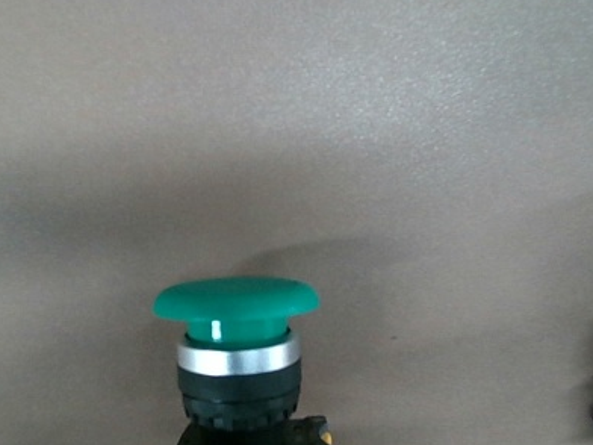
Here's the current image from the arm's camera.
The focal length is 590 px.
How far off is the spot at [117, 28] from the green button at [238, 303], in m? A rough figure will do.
Just about 0.08 metres.

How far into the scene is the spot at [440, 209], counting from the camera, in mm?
Looks like 160 millimetres.

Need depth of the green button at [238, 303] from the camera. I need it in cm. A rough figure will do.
About 13 centimetres.

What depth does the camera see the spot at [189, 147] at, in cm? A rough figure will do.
That's 16 centimetres.

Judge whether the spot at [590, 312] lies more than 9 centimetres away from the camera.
Yes.

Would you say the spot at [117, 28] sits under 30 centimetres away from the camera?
Yes.

